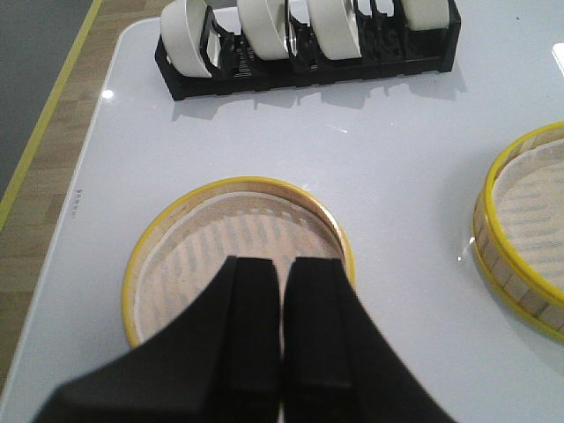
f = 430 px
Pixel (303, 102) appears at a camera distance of 24 in.
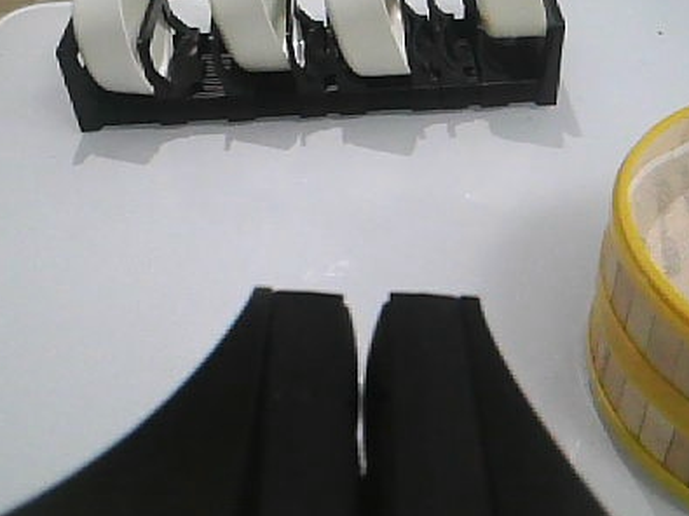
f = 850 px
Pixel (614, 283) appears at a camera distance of 17 in.
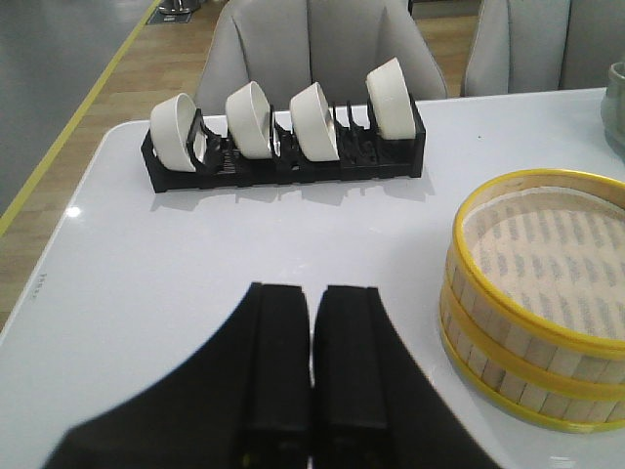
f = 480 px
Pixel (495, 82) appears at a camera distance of 38 in.
